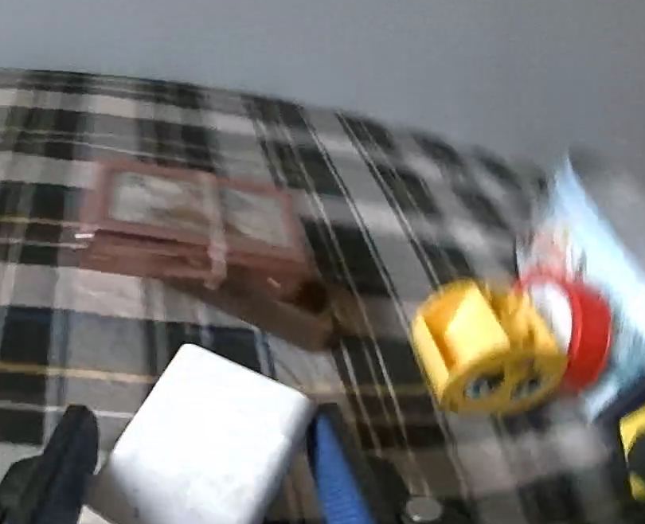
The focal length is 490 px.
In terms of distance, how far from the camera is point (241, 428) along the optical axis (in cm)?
10.4

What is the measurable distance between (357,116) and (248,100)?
92mm

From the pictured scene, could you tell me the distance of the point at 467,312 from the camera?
17.3 cm

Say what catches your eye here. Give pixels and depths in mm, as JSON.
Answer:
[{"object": "white cube-shaped plug adapter", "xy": [205, 458], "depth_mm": 97}]

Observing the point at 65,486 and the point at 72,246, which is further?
the point at 72,246

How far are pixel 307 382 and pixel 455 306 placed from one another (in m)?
0.061

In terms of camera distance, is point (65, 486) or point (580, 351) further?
point (580, 351)

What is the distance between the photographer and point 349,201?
0.894ft

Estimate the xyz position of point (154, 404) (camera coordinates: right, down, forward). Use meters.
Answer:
(-0.038, 0.033, 0.104)

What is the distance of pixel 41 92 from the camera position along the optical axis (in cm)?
23.7

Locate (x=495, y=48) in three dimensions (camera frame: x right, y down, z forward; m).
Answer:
(0.149, -0.170, 0.354)

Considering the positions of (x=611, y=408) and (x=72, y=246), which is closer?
(x=72, y=246)

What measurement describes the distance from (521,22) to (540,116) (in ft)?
0.342

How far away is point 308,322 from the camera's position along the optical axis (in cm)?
17.4

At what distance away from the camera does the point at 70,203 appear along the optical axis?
184 millimetres

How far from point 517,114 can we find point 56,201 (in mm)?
387

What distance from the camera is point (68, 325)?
0.474 feet

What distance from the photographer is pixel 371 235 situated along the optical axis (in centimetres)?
25.7
